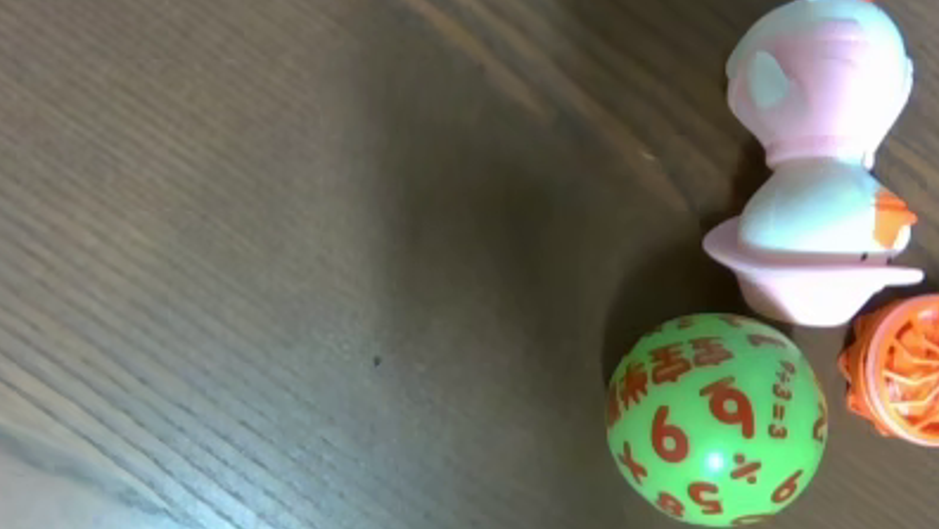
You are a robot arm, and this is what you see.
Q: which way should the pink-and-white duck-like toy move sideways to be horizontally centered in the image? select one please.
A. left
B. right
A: A
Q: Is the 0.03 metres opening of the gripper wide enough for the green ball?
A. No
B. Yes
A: A
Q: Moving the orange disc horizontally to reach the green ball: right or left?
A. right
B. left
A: B
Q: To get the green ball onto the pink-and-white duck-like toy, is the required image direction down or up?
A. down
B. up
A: B
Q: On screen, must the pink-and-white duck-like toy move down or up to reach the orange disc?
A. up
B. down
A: B
